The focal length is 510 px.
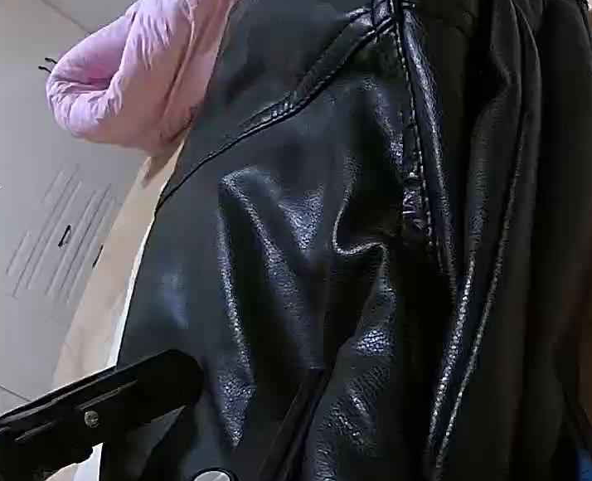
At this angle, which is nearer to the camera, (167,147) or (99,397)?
(99,397)

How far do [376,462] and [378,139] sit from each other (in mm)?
83

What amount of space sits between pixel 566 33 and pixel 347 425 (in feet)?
0.440

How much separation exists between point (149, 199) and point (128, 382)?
0.984 metres

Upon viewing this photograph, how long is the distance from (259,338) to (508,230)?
84 mm

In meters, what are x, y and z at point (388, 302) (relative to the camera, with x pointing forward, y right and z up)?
(0.110, 0.020, -0.014)

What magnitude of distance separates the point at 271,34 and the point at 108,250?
1.261m

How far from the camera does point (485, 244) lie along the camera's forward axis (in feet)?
0.340

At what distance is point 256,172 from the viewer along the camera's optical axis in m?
0.185

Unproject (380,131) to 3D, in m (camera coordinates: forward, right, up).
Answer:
(0.135, 0.022, 0.030)

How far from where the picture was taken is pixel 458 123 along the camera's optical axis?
4.70 inches

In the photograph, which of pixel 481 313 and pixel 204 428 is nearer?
pixel 481 313

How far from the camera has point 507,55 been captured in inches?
4.89

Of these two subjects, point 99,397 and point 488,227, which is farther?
point 99,397

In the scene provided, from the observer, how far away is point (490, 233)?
0.104 meters

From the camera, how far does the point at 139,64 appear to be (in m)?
1.046

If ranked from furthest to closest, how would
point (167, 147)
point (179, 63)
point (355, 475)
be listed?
point (167, 147)
point (179, 63)
point (355, 475)

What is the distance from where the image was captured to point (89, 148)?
251.7 centimetres

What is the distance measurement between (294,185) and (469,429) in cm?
9.5

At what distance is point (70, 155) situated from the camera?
2.443 meters

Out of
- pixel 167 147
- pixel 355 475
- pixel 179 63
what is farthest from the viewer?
pixel 167 147

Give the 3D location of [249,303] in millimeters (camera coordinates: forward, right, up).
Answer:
(161, -15, -20)

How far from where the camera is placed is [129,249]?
0.981 metres
